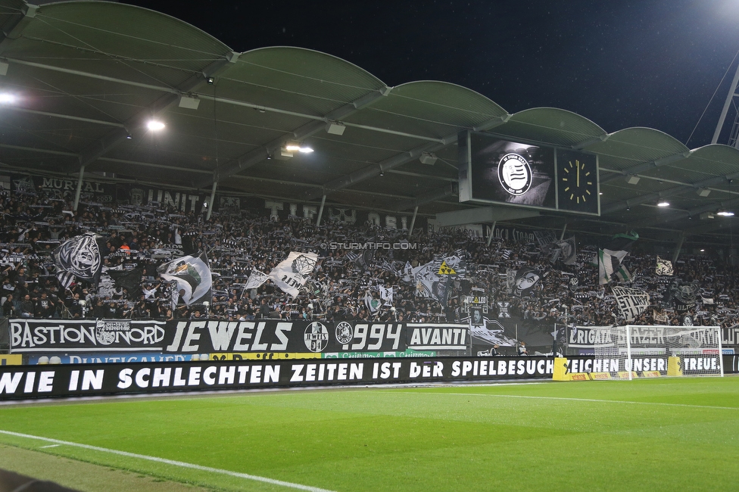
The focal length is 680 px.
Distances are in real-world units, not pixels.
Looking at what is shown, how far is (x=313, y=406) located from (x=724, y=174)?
26058 millimetres

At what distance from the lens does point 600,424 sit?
9500 mm

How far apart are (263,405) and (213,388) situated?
5881 millimetres

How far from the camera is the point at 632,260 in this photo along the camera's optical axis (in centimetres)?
4297

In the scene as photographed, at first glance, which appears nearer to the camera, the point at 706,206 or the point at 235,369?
the point at 235,369

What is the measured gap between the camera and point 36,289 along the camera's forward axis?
77.4 feet

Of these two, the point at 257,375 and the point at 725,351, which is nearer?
the point at 257,375

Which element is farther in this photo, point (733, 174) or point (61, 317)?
point (733, 174)

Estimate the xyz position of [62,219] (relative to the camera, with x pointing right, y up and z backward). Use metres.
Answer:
(-11.83, 1.01, -26.22)

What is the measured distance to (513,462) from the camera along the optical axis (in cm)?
650

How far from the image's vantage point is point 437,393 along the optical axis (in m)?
17.2

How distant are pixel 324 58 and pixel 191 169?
12045 millimetres

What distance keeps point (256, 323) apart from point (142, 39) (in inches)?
403

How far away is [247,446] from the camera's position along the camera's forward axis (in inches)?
310

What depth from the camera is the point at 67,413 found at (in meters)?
12.6

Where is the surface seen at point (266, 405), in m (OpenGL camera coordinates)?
(-2.09, -3.24, -13.84)

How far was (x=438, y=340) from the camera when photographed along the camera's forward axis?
28.1 meters

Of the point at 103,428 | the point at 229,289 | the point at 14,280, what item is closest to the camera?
the point at 103,428

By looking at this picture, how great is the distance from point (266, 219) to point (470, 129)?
1222cm

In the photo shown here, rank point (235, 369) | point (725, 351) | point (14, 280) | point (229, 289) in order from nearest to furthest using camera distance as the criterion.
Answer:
point (235, 369), point (14, 280), point (229, 289), point (725, 351)

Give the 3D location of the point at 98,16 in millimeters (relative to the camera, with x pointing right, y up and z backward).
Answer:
(-6576, 5567, -16484)

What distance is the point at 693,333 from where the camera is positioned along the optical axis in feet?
98.5

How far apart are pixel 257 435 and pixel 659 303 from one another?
36.8m
